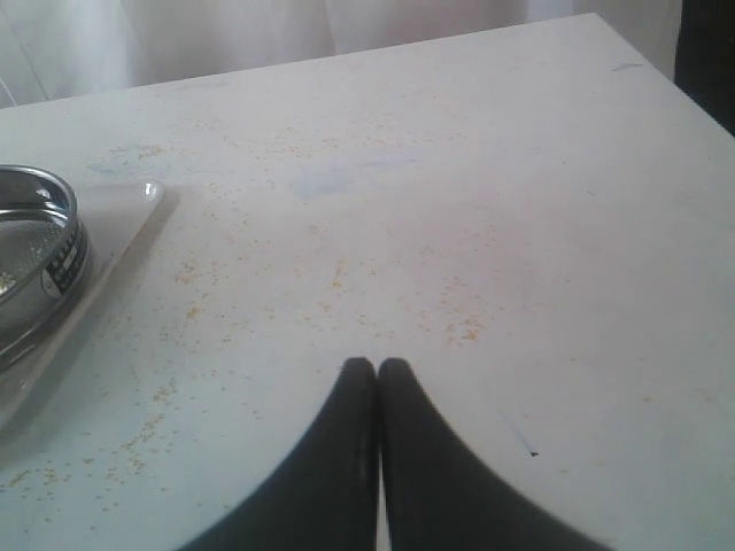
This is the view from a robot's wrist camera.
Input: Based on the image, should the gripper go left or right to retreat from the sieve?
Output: right
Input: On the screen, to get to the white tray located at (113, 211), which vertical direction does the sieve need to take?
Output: up
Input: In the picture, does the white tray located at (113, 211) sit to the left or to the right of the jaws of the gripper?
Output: left
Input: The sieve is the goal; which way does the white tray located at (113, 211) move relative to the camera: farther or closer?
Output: closer
